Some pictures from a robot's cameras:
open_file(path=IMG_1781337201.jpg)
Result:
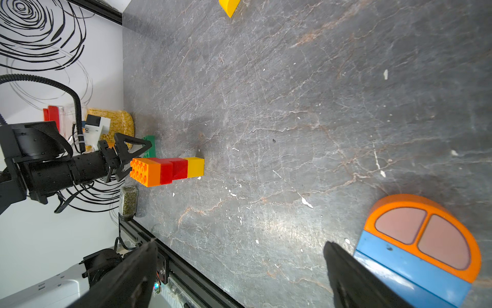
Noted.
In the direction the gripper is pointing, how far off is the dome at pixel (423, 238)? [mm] Estimated 29 millimeters.
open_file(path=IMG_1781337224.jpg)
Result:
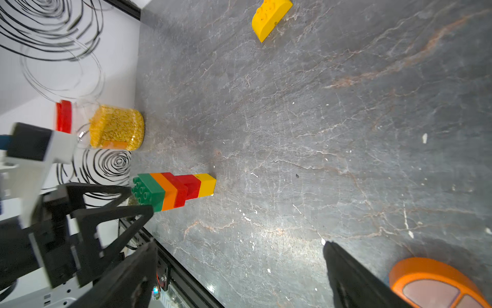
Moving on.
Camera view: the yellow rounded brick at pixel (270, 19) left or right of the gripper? Right, I think.
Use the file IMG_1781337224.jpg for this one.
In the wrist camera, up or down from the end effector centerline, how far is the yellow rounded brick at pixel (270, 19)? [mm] Approximately 141 millimeters up.
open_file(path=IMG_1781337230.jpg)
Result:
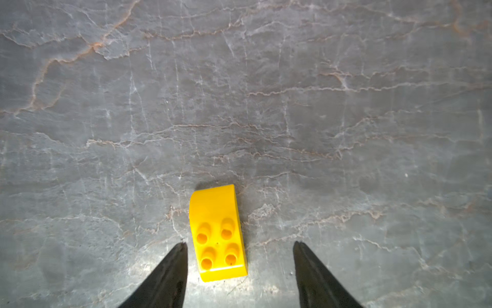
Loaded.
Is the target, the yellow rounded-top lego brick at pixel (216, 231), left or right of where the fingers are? Left.
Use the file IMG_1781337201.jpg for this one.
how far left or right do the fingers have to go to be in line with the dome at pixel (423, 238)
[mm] I'd say 138 millimeters right.
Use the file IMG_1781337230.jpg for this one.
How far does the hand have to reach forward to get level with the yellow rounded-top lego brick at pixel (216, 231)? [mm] The yellow rounded-top lego brick at pixel (216, 231): 18 millimeters.
